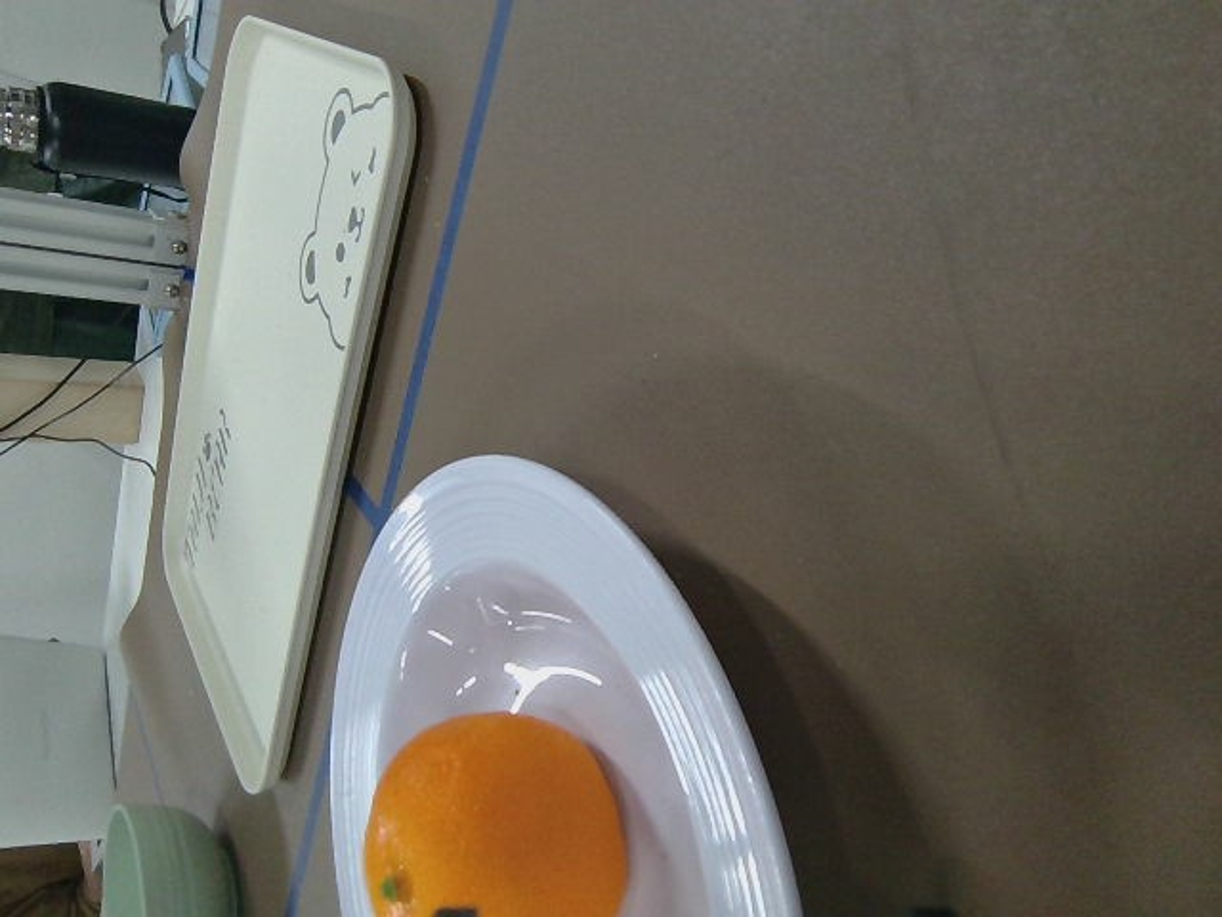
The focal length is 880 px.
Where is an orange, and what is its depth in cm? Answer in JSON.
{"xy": [493, 816], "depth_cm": 19.9}
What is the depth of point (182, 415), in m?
0.600
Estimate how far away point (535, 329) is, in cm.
28.6
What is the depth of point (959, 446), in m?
0.170
